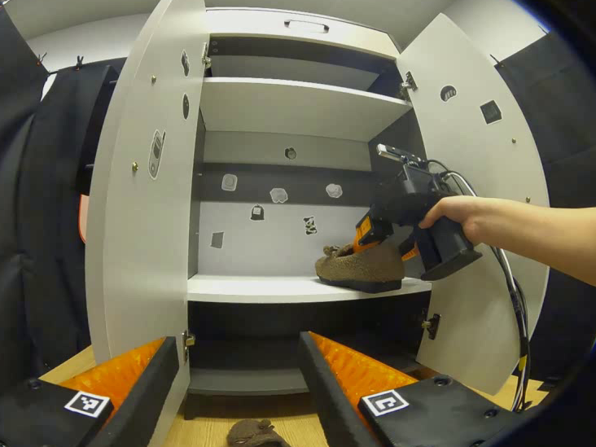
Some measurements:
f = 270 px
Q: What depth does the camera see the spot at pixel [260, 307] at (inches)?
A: 23.9 in
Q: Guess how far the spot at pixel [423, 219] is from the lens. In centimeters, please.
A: 32.7 cm
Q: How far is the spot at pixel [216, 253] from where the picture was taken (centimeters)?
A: 66.4 cm
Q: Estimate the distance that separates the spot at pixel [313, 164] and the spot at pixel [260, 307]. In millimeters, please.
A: 458 mm
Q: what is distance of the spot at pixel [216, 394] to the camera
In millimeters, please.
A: 344 mm
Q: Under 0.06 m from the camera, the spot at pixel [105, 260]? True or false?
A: false
